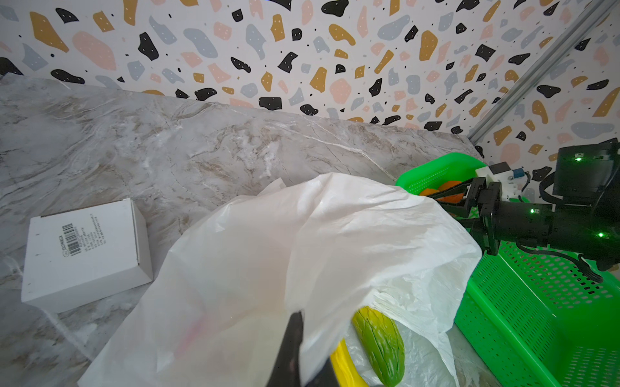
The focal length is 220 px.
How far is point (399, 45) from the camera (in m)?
0.483
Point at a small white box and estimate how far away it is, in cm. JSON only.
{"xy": [87, 246], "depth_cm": 23.6}
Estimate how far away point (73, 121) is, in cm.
37.6
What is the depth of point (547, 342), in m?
0.360
